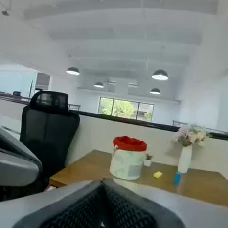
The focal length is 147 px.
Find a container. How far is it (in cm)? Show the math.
Pixel: (128, 158)
Endpoints: (111, 156), (146, 160)
Size in pixels = √((146 - 111)² + (160 - 156)²) = 35 px
Real size ≈ 18.3 cm
Distance from the camera = focal length × real size / size in pixels = 147 × 18.3 / 35 = 76.9 cm
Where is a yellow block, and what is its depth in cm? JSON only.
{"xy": [158, 174], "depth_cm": 78.4}
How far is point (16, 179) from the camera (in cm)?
12.0
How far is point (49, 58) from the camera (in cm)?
532.6
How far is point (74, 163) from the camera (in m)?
0.82
